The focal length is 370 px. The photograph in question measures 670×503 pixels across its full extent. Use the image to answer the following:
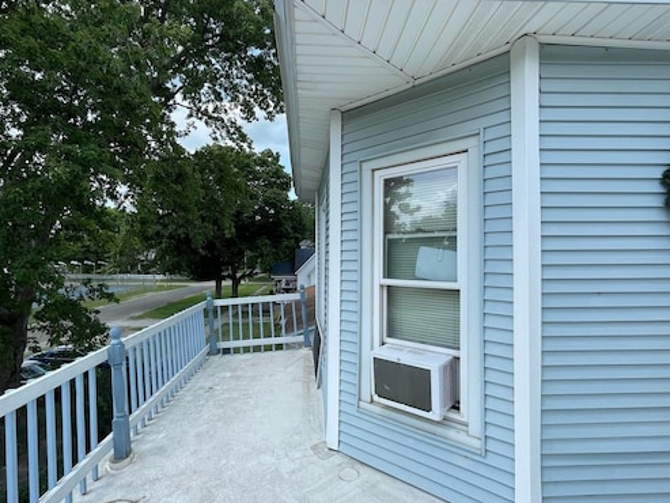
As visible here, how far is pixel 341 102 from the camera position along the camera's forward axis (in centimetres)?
268

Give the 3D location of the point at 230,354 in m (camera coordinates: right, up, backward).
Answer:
(-1.58, -1.53, -5.38)

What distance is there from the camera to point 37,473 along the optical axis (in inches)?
65.3

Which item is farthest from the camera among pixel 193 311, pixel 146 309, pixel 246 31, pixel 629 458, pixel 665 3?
pixel 146 309

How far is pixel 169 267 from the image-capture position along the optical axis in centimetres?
1614

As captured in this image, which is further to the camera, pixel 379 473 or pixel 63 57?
pixel 63 57

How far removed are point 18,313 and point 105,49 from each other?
4.51 metres

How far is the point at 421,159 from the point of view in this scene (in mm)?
2373

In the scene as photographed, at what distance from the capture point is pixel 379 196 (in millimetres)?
2588

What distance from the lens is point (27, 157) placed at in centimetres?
511

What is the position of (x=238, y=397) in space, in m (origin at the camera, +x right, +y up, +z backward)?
(-0.99, -1.48, -3.67)

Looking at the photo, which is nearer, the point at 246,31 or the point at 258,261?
the point at 246,31

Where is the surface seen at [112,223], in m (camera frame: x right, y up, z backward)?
(-4.00, 0.50, -6.27)

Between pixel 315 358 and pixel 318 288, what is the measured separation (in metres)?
0.94

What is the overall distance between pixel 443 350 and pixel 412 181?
1.08 metres

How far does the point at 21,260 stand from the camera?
4838 mm

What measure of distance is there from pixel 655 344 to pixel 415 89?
188 cm

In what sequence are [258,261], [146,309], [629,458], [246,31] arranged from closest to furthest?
1. [629,458]
2. [246,31]
3. [258,261]
4. [146,309]

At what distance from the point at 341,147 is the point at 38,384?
2379 millimetres

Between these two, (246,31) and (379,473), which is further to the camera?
(246,31)

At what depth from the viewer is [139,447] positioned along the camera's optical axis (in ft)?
8.74

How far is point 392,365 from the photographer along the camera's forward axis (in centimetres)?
231

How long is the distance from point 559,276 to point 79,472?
2.88 metres
